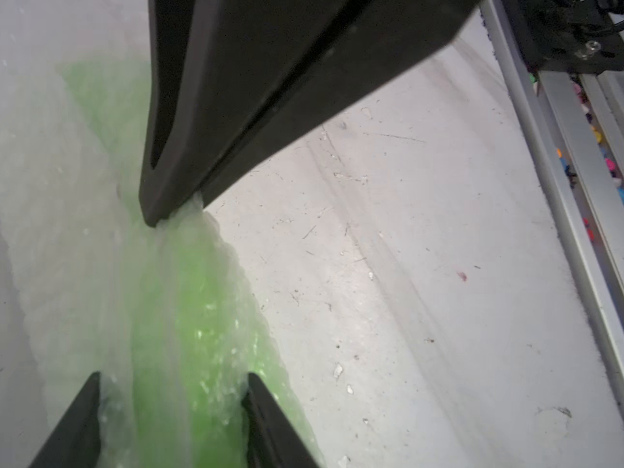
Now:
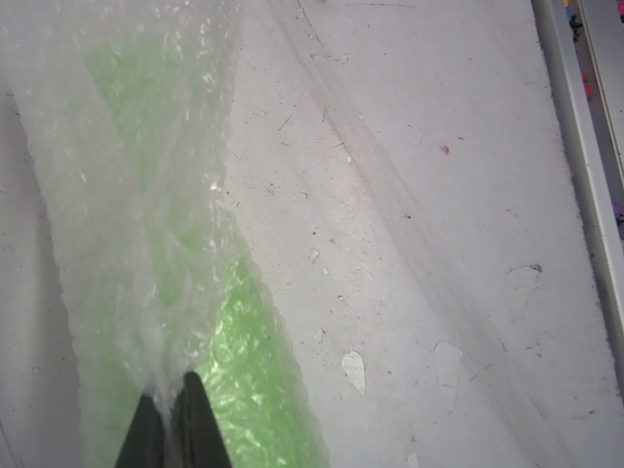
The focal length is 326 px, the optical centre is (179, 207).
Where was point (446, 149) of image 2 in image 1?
[463, 276]
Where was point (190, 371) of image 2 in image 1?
moved
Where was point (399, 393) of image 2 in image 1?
out of view
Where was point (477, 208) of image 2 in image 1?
[498, 339]
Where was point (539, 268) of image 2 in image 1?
[568, 413]
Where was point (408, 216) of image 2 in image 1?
[431, 340]
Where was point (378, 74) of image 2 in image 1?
[396, 197]
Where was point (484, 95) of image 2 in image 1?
[495, 228]
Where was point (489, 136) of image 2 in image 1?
[503, 268]
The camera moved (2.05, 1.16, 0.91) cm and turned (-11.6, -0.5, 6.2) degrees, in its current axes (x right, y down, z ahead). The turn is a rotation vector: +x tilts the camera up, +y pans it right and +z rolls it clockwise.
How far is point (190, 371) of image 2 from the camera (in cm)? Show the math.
Same point in image 1: it moved, so can't triangulate
Estimated depth ≈ 9.4 cm
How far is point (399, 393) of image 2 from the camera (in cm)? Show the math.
Same point in image 1: out of view, so can't triangulate
Estimated depth ≈ 16.6 cm
